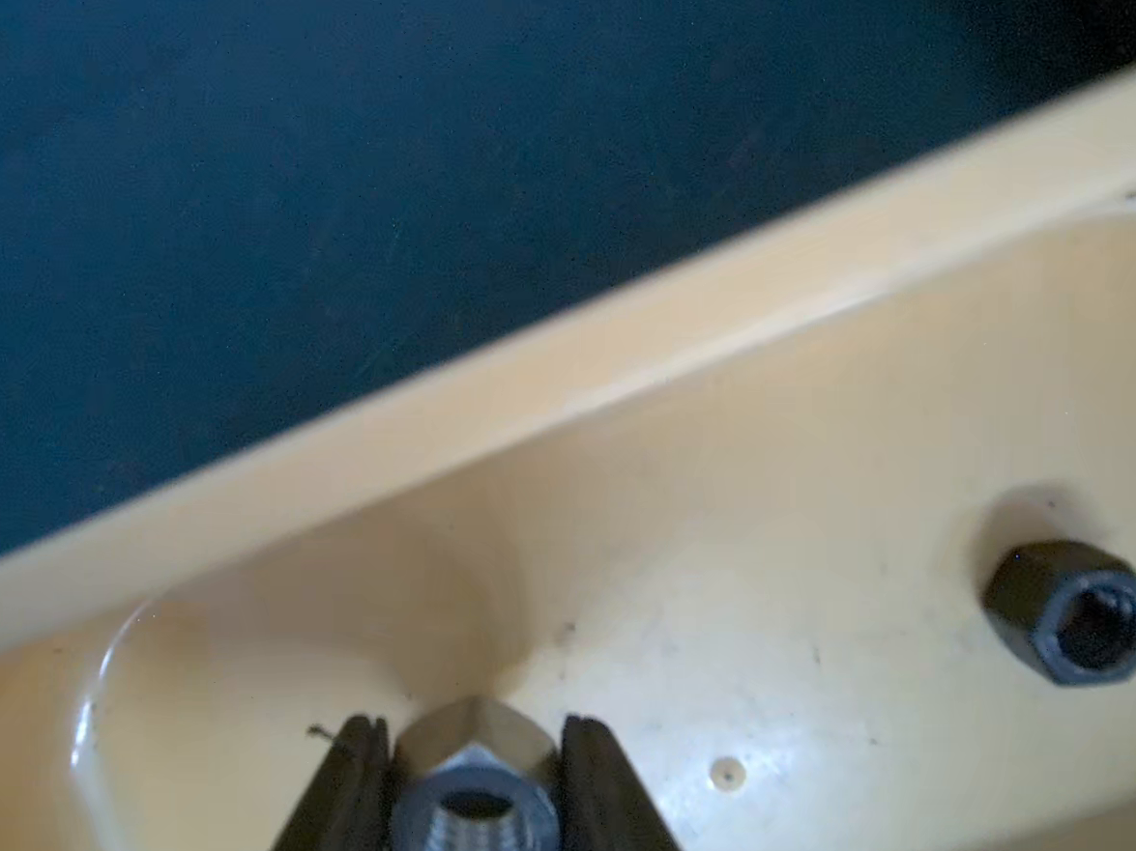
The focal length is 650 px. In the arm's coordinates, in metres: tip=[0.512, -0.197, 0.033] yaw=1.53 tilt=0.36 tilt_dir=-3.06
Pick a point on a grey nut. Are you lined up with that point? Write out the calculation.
Grey nut: at (474, 842)
Where the gripper would land: (477, 757)
Error right in the picture ≈ 0.000 m
Error up in the picture ≈ -0.004 m
Picture right, in the arm's axes = (cos(yaw), sin(yaw)) = (cos(1.53), sin(1.53)) = (0.041, 0.999)
Picture up, in the arm's axes = (-sin(yaw), cos(yaw)) = (-0.999, 0.041)
Move = error right × picture right + error up × picture up = 0.000 × (0.041, 0.999) + (-0.004) × (-0.999, 0.041) = (0.004, 0.000) m
Target = tip + move = (0.512, -0.197) + (0.004, 0.000) = (0.516, -0.197) m
Length of the move = √(0.004² + 0.000²) = 0.004 m
Lined up (within 0.02 m)? 0.004 < 0.02, so yes
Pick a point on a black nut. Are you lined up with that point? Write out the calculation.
Black nut: at (1072, 611)
Where the gripper would land: (477, 757)
Error right in the picture ≈ 0.090 m
Error up in the picture ≈ 0.019 m
Picture right, in the arm's axes = (cos(yaw), sin(yaw)) = (cos(1.53), sin(1.53)) = (0.041, 0.999)
Picture up, in the arm's axes = (-sin(yaw), cos(yaw)) = (-0.999, 0.041)
Move = error right × picture right + error up × picture up = 0.090 × (0.041, 0.999) + 0.019 × (-0.999, 0.041) = (-0.015, 0.091) m
Target = tip + move = (0.512, -0.197) + (-0.015, 0.091) = (0.497, -0.106) m
Length of the move = √((-0.015)² + 0.091²) = 0.092 m
Lined up (within 0.02 m)? 0.092 ≥ 0.02, so no
